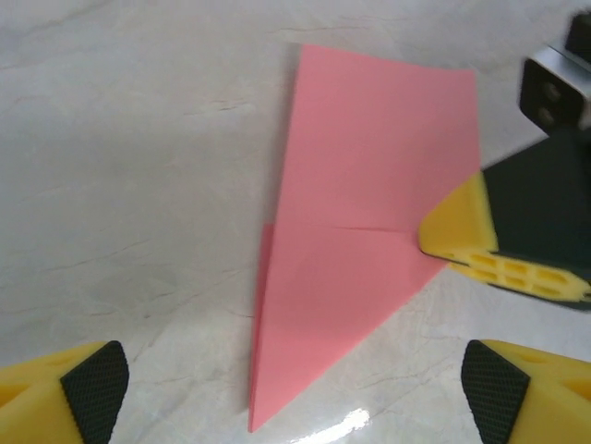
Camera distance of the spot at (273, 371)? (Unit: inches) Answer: Relative to the camera, the spot at (273, 371) sits at a depth of 6.9 inches.
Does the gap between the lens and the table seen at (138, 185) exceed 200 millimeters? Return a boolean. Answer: False
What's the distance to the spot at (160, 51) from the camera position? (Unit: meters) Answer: From the lens, the spot at (160, 51) is about 0.182 meters away.
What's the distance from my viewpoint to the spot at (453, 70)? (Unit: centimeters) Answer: The range from the camera to the spot at (453, 70) is 25.6 centimeters.
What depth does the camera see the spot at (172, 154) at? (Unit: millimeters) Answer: Relative to the camera, the spot at (172, 154) sits at a depth of 176 millimeters.
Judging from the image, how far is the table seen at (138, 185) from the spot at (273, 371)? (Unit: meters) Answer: The 3D distance between the table seen at (138, 185) and the spot at (273, 371) comes to 0.109 meters.
